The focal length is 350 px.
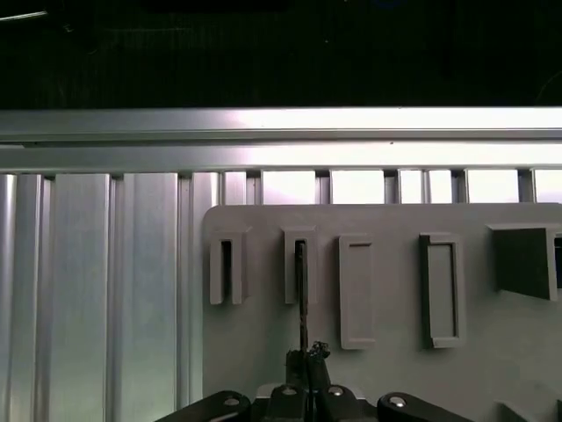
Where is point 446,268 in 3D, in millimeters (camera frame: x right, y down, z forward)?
(87, 27, 181)

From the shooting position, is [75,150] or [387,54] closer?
[75,150]

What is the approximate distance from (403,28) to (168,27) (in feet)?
2.275

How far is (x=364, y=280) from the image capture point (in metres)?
0.182

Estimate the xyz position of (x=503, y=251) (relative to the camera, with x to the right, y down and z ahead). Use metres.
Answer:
(0.118, 0.019, 0.181)

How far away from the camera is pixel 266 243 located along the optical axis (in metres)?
0.190

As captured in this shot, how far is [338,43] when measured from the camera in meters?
1.014

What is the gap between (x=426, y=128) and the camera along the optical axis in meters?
0.201

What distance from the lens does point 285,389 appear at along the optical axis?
11.2cm

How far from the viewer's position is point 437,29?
1021 millimetres

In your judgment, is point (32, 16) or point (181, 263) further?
point (32, 16)

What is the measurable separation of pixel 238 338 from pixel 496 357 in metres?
0.141

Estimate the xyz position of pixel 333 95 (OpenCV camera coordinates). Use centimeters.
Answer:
(15.4, -34.7, 100.3)

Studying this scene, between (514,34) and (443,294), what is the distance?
3.920ft

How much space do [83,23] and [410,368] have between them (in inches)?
48.49

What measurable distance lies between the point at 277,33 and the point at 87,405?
3.431 feet

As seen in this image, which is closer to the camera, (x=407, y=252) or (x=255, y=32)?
(x=407, y=252)

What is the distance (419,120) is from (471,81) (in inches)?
39.56

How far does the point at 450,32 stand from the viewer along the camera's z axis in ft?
3.348

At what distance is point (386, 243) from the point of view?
0.623 feet

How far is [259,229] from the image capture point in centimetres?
19.1
